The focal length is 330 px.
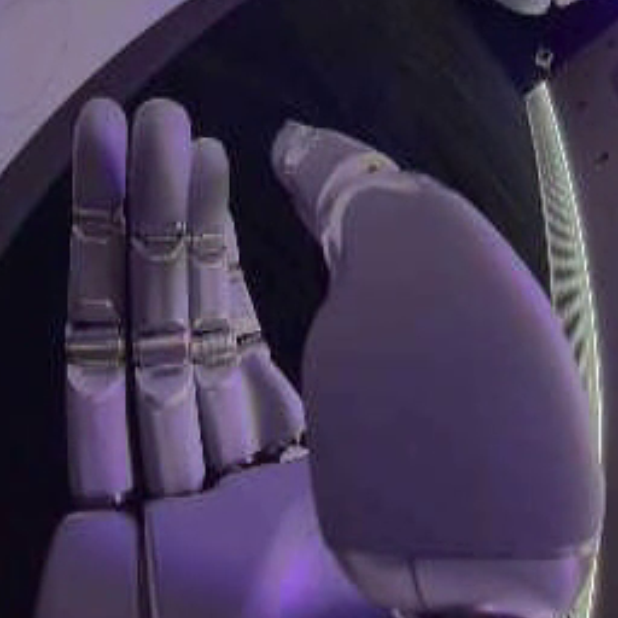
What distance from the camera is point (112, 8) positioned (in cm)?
15.6

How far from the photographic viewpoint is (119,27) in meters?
0.176

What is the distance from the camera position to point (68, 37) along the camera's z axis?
0.445ft

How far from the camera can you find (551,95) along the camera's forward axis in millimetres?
1851

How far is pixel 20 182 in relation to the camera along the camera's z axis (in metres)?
0.180

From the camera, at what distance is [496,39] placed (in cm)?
198.1

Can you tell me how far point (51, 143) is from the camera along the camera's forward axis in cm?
19.5

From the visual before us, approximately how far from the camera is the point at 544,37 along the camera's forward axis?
6.031ft
